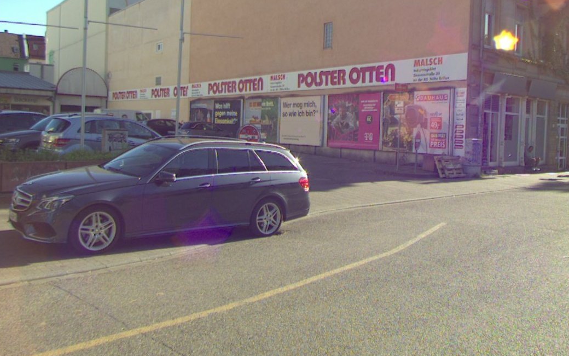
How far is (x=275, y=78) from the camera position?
3124cm

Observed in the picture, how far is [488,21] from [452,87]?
3.60 meters

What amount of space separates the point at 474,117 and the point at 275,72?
521 inches

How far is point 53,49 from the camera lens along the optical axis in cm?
7536

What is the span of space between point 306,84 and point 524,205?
17.5 metres

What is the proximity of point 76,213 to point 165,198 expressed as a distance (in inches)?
48.6

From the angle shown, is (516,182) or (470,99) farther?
(470,99)

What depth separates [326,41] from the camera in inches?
1090

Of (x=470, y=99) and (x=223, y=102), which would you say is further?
(x=223, y=102)

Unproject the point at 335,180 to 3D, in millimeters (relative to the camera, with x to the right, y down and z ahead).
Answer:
(1533, 56, 16586)

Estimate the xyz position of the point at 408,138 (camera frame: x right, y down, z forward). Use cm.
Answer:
(531, -163, 2326)

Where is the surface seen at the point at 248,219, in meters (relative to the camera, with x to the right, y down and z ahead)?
(-0.58, 0.62, 8.72)

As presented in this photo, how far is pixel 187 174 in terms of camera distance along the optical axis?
7936 millimetres

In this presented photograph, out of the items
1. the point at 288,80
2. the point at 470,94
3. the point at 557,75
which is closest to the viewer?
the point at 470,94

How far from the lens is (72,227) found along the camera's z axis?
275 inches

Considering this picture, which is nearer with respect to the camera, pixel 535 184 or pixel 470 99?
pixel 535 184

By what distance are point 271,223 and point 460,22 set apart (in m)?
15.3

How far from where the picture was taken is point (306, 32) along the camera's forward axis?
94.6 feet

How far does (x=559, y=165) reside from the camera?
26.8m

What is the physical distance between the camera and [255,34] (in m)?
33.0

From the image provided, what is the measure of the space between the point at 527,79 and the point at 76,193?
21.7 meters

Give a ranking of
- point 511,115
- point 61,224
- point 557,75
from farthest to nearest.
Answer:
point 557,75
point 511,115
point 61,224

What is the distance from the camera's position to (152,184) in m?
7.60
